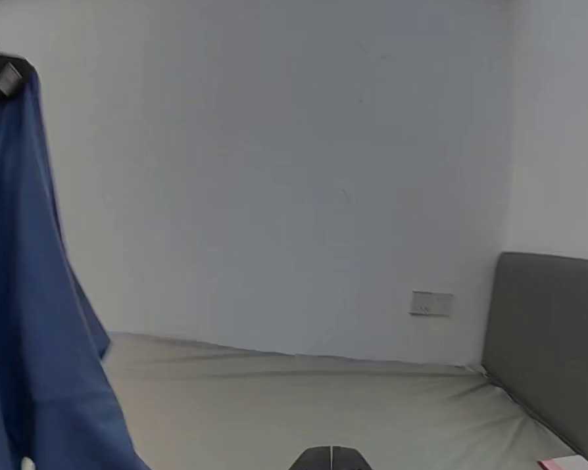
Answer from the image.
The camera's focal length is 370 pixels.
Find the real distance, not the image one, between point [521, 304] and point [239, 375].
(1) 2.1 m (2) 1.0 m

2

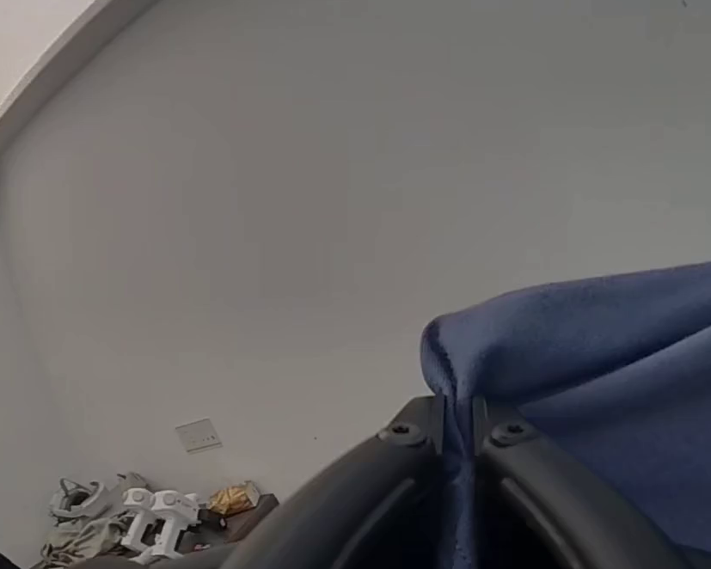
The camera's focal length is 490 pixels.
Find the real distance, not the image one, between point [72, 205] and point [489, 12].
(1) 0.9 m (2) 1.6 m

2

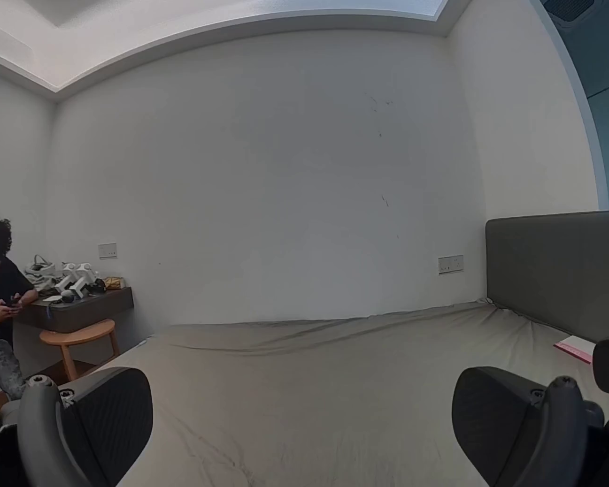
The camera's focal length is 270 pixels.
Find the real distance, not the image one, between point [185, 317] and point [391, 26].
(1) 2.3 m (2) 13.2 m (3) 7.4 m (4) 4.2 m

1

